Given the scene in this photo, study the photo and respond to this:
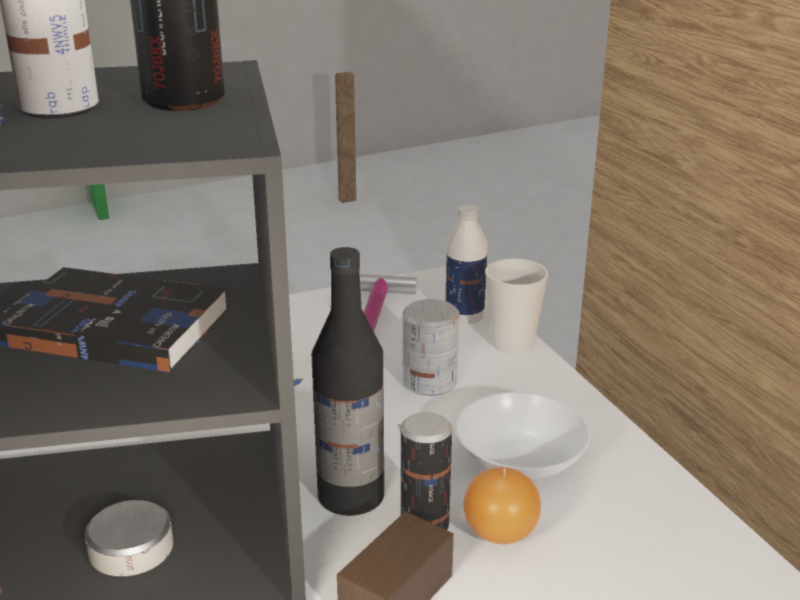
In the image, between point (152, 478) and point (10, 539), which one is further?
point (152, 478)

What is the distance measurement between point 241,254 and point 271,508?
216.0cm

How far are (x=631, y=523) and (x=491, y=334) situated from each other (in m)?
0.409

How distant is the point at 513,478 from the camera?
104.0cm

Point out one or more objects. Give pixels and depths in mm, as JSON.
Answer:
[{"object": "bottle", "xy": [348, 397], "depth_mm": 1031}]

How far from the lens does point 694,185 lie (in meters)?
1.485

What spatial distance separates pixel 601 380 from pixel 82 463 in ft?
3.267

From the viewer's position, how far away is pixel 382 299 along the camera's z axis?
1.525 metres

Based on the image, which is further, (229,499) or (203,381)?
(229,499)

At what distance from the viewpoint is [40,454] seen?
1.181 m

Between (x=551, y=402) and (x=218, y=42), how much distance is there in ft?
2.016

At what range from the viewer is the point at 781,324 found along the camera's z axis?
1366mm

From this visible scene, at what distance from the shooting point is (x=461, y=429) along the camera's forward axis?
46.85 inches

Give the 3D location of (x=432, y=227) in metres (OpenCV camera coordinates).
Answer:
(0.110, -0.246, 3.386)

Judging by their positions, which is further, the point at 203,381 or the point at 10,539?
the point at 10,539

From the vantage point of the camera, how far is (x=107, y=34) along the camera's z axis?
3.374 meters

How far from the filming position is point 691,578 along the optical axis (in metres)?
1.015

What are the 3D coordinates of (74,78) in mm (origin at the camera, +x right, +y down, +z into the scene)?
(-271, -185, 832)
